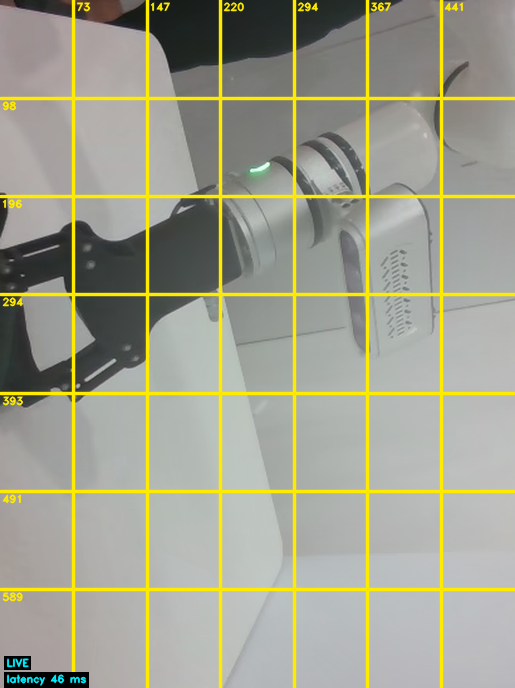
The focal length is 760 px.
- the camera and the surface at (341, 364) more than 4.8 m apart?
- No.
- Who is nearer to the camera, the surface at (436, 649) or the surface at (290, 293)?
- The surface at (436, 649).
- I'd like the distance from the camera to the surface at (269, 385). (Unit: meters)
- ~1.89 m.
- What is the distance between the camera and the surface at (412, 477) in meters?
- ~1.29 m.
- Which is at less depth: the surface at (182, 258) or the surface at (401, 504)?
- The surface at (182, 258).
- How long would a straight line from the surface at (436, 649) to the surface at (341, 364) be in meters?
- ~1.26 m.
